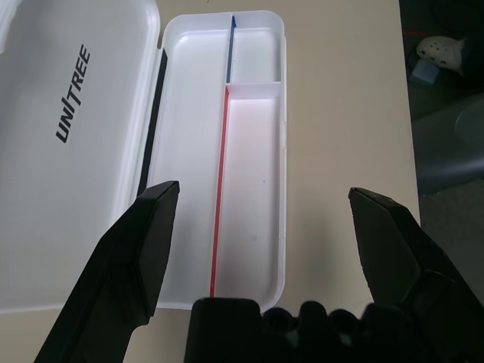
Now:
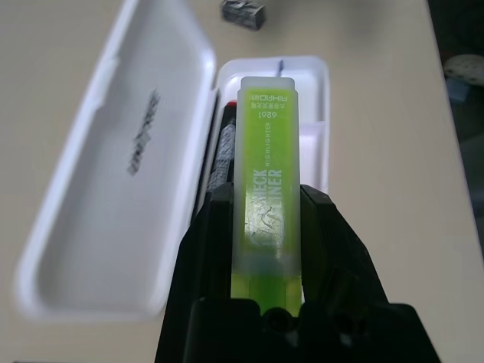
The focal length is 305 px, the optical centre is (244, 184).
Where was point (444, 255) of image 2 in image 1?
hidden
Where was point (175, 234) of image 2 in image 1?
[119, 209]
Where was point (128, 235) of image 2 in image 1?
[57, 211]
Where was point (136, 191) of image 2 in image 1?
[65, 161]
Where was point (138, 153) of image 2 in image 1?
[64, 117]
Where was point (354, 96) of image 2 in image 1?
[313, 55]
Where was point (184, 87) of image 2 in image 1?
[123, 44]
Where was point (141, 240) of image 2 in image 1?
[75, 217]
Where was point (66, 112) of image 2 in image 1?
out of view
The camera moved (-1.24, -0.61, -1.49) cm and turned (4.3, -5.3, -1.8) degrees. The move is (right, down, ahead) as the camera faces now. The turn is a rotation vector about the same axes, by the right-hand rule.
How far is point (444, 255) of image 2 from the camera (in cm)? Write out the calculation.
Same point in image 1: hidden, so can't triangulate
Depth ≈ 17.7 cm
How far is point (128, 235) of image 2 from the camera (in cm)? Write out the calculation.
Same point in image 1: (57, 211)
Lens distortion: small
Without the rotation = (57, 211) rotated by (-4.3, 5.3, 1.8) degrees = (91, 227)
Disparity in x = 91 − 128 = -37 px
Pixels from centre = 91 − 244 = -153 px
Depth = (focal length × move right − pixels from centre × move ahead) / disparity = (305 × (-1.24) − (-153) × (-1.49)) / (-37) = (-378.2 − 227.97) / (-37) = -606.17 / (-37) = 16.4 cm
